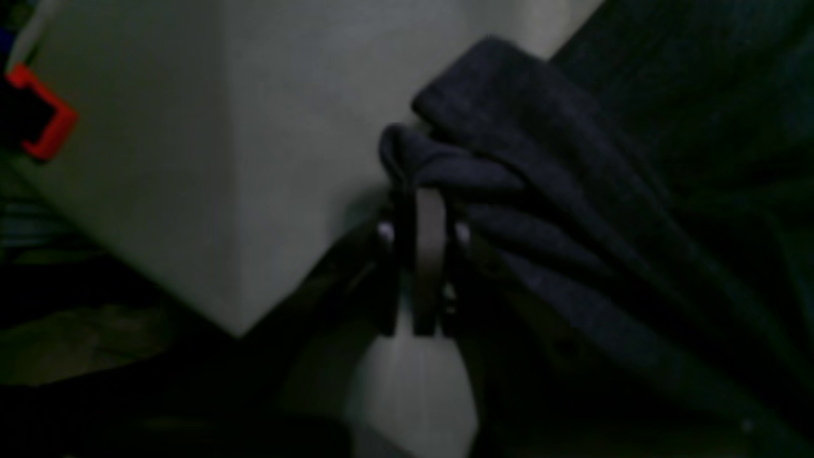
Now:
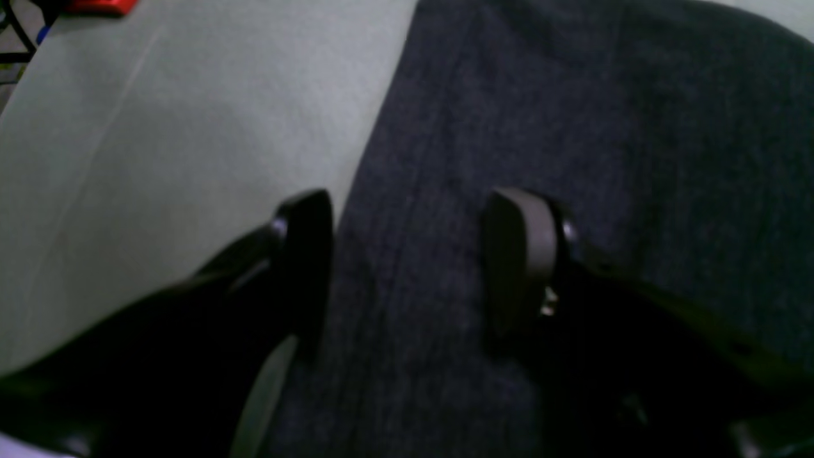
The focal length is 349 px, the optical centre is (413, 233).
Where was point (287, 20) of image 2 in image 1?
out of view
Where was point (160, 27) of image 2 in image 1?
out of view
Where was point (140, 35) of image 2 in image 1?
out of view
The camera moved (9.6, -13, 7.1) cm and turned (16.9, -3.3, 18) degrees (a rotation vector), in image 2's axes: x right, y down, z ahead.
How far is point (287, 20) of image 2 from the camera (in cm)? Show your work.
Match in image 1: out of view, so can't triangulate
Estimated depth ≈ 17.0 cm
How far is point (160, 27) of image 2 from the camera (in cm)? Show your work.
Match in image 1: out of view, so can't triangulate
Estimated depth ≈ 18.4 cm
